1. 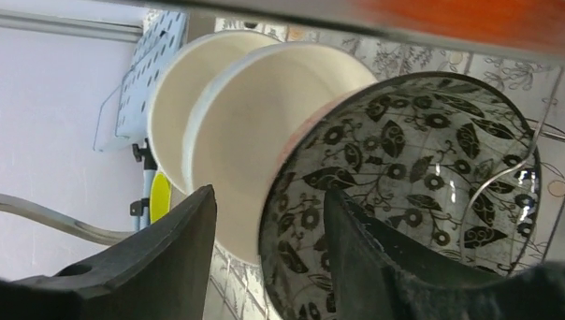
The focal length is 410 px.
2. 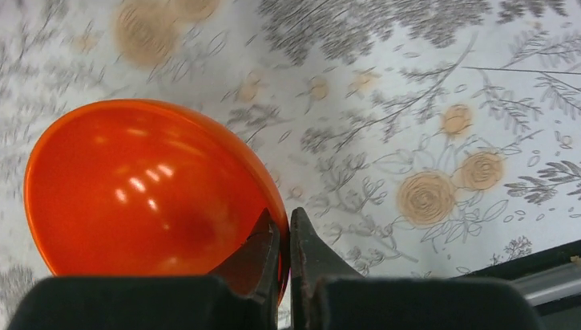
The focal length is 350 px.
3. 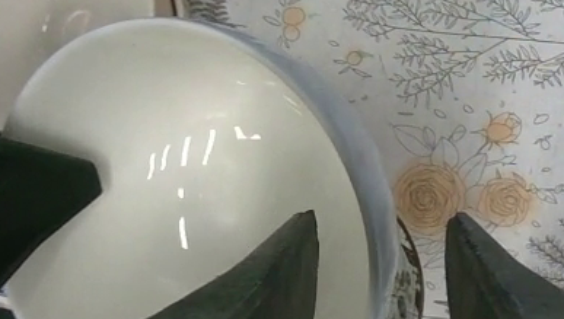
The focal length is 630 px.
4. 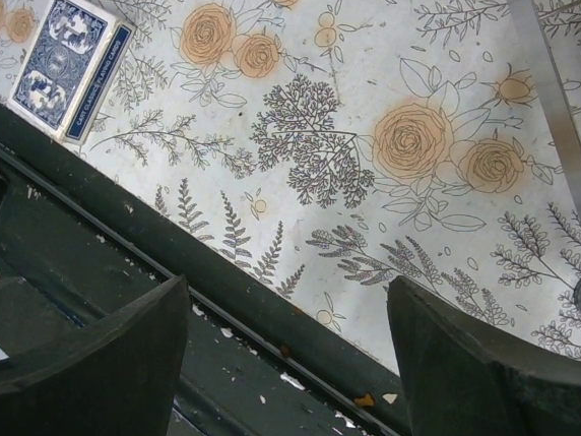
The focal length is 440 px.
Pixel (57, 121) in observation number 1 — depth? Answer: Maybe 83.6 cm.
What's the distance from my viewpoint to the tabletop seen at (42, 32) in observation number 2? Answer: Roughly 23.3 cm from the viewpoint.
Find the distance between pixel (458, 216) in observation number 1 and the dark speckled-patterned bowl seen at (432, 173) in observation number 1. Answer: The distance is about 2.3 cm.
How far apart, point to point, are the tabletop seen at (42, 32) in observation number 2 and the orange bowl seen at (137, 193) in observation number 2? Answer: About 15.9 cm apart.
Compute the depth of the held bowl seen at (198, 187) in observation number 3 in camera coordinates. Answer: About 21.9 cm.
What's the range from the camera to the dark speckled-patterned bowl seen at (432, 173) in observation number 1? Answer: Roughly 19.6 cm from the viewpoint.
